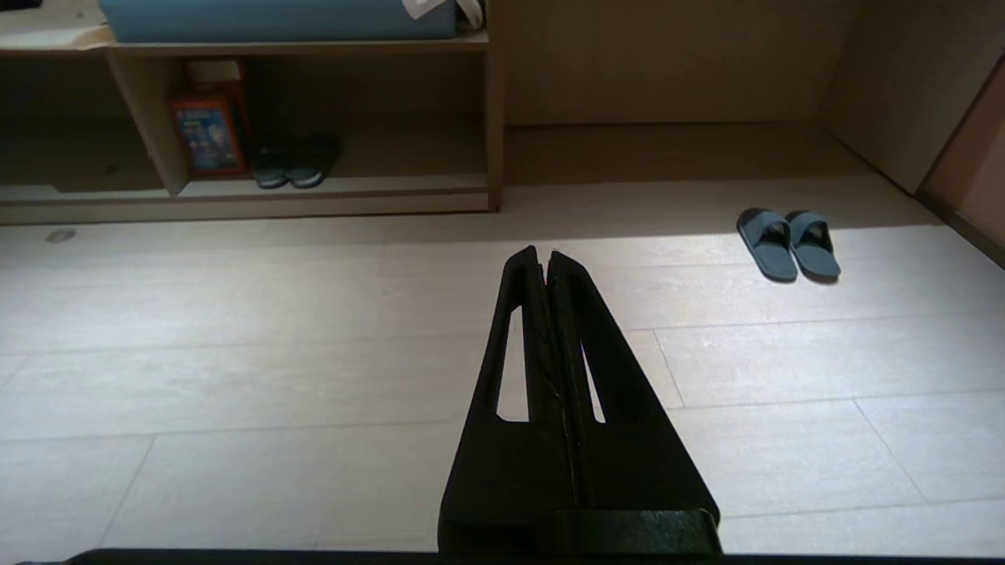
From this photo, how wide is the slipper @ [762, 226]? Looks like 0.11 meters.
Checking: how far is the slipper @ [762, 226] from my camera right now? I'd say 1.23 meters.
